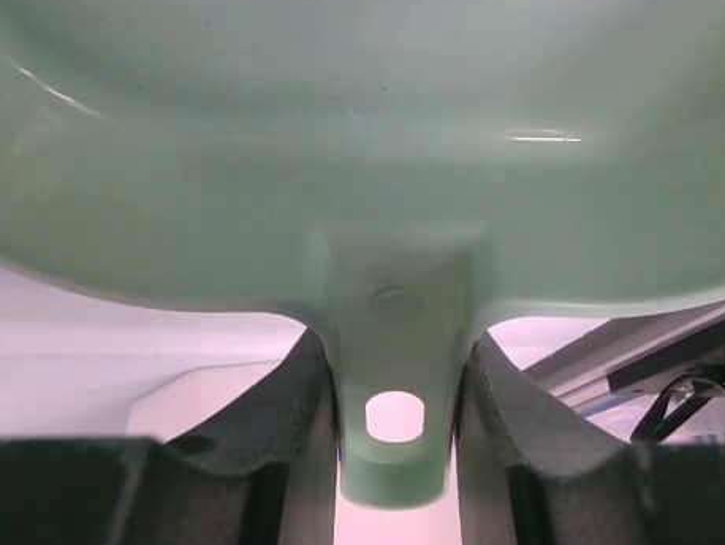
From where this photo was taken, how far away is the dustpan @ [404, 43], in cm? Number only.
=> 9
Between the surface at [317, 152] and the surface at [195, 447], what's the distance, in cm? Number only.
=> 5
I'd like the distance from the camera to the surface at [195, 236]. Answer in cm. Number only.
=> 10
